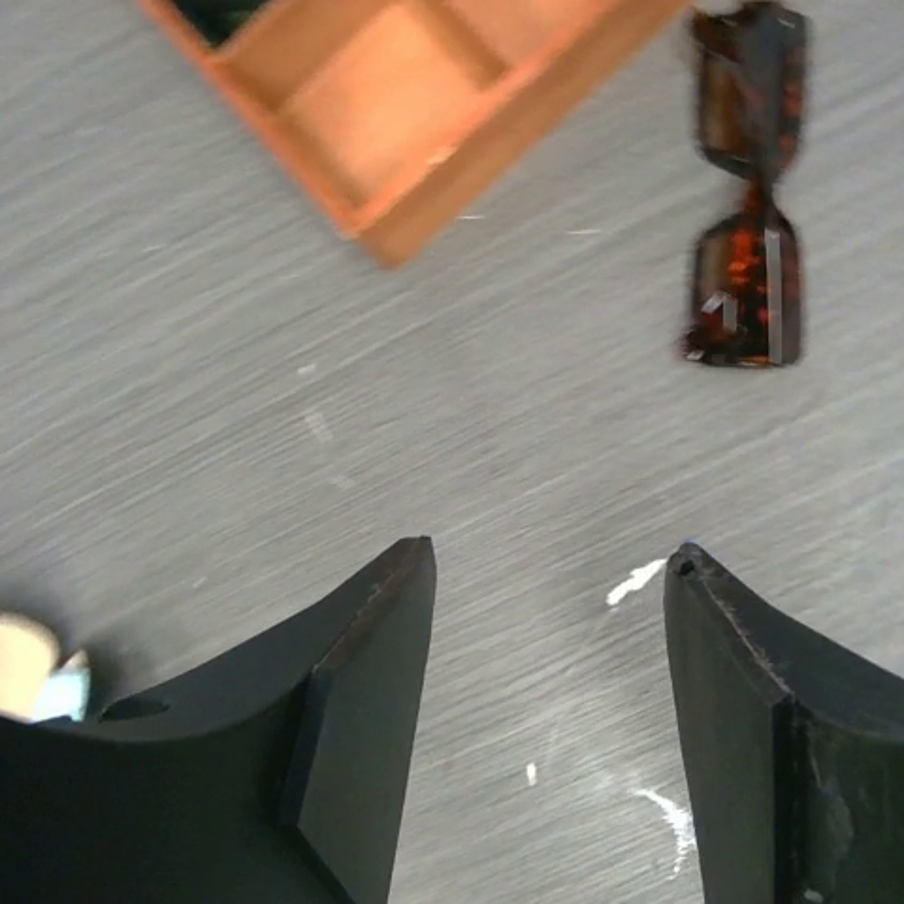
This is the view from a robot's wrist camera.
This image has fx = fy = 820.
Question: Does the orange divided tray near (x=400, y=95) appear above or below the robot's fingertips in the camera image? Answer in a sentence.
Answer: In the camera image, the orange divided tray near (x=400, y=95) is above the robot's fingertips.

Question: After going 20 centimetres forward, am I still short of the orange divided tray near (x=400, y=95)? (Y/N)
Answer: Y

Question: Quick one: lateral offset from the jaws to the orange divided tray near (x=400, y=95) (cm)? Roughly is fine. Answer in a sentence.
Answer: The off-center distance of the orange divided tray near (x=400, y=95) from the gripper centerline is 6 centimetres left.

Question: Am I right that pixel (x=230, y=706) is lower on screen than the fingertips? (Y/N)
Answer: Y.

